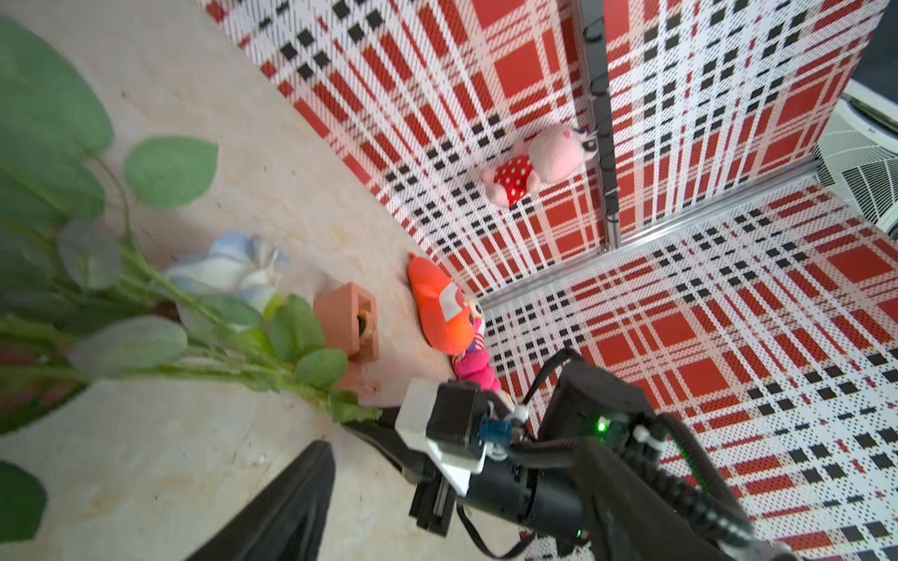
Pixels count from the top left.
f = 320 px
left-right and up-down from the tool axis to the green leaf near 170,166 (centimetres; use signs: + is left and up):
[14.3, 6.3]
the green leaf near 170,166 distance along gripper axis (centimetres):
10.2
